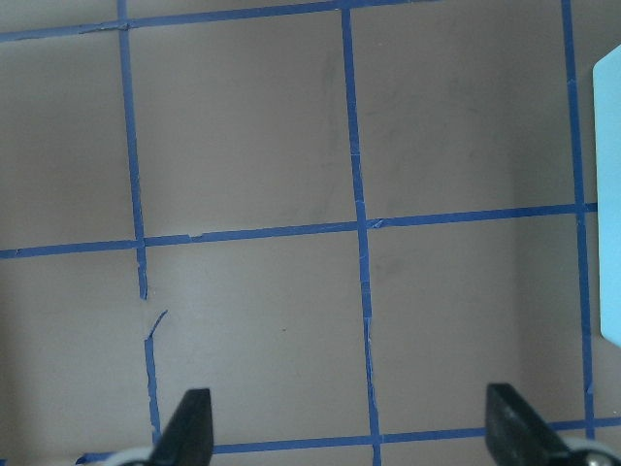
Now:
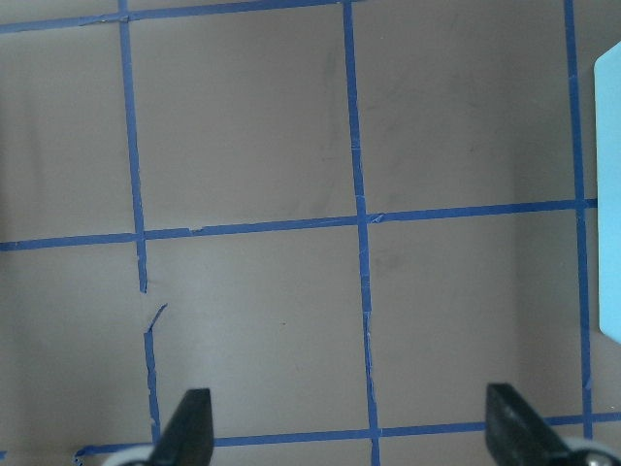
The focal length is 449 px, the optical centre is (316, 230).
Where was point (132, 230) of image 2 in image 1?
[132, 237]
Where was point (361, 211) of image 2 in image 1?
[361, 216]
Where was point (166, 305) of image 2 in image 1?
[166, 312]
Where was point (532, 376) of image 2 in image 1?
[533, 381]
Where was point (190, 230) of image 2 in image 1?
[190, 237]
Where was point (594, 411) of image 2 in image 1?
[596, 416]
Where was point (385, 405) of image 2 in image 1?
[386, 411]
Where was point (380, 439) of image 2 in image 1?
[382, 445]
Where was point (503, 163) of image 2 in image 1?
[502, 168]
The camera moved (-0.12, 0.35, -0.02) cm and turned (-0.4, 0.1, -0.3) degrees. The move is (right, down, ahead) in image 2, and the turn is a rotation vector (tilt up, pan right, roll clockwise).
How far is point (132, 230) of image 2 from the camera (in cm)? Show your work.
Match in image 1: (132, 237)
Lens distortion: small
With the camera's turn undone = (132, 237) rotated by (0.4, -0.1, 0.3) degrees = (131, 233)
Disparity in y = 233 - 230 = 3 px, too small to triangulate
Depth by eye ≈ 50.0 cm
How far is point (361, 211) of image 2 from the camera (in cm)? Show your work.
Match in image 1: (361, 216)
Lens distortion: small
With the camera's turn undone = (361, 216) rotated by (0.4, -0.1, 0.3) degrees = (360, 213)
Disparity in y = 213 - 211 = 2 px, too small to triangulate
Depth by eye ≈ 49.5 cm
